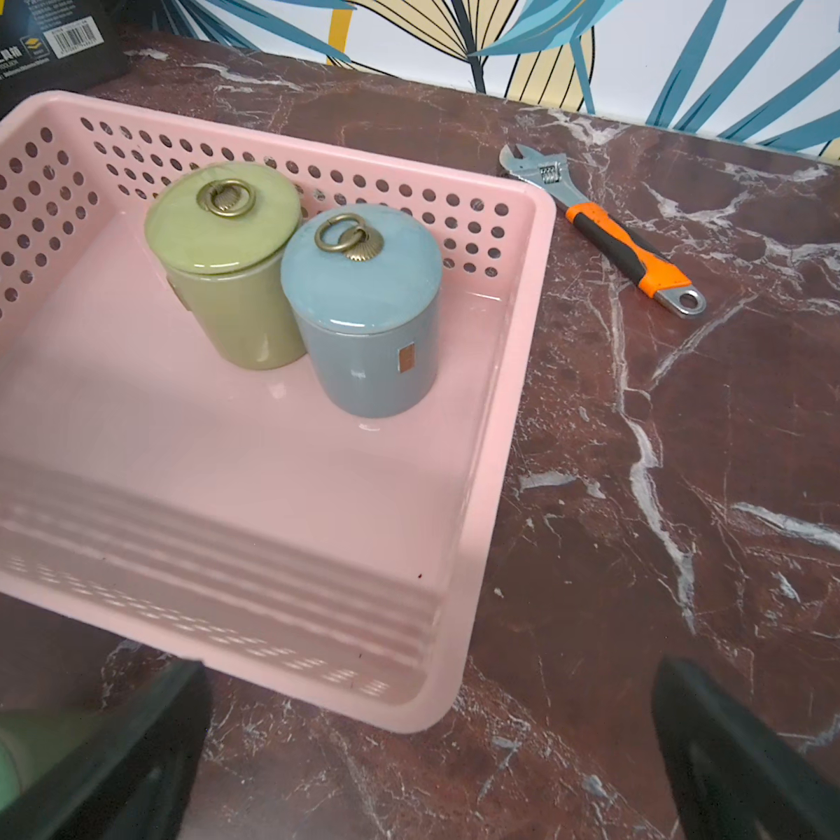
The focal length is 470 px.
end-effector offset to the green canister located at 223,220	Left: 104 mm, up: 63 mm and forward: 186 mm
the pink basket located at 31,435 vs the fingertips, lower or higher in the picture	Higher
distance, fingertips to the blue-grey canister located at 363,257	177 mm
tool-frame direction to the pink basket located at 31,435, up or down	Down
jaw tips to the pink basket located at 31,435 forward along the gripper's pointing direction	186 mm
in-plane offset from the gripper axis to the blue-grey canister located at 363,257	Left: 32 mm and up: 50 mm
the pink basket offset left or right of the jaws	Left: 242 mm
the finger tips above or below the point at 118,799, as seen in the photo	Above
